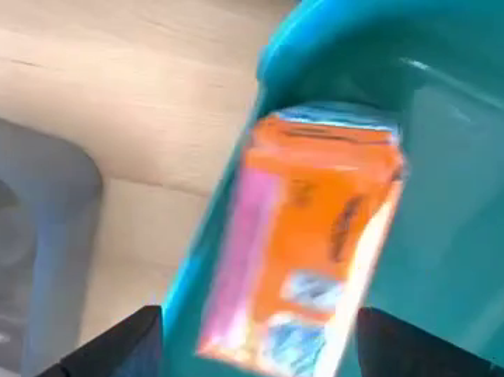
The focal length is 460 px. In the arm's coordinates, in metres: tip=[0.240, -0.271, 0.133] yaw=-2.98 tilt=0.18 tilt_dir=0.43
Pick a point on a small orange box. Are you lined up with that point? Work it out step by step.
Small orange box: at (301, 252)
Spot straight below the gripper: (269, 300)
Gap right in the image ≈ 0.007 m
Gap up in the image ≈ 0.013 m
Image right, in the arm's axes = (cos(yaw), sin(yaw)) = (cos(-2.98), sin(-2.98)) = (-0.987, -0.161)
Image up, in the arm's axes = (-sin(yaw), cos(yaw)) = (0.161, -0.987)
Move = gap right × image right + gap up × image up = 0.007 × (-0.987, -0.161) + 0.013 × (0.161, -0.987) = (-0.005, -0.014) m
Goal = tip + move = (0.240, -0.271) + (-0.005, -0.014) = (0.235, -0.285) m
Length of the move = √((-0.005)² + (-0.014)²) = 0.015 m
Lined up (within 0.02 m)? 0.015 < 0.02, so yes
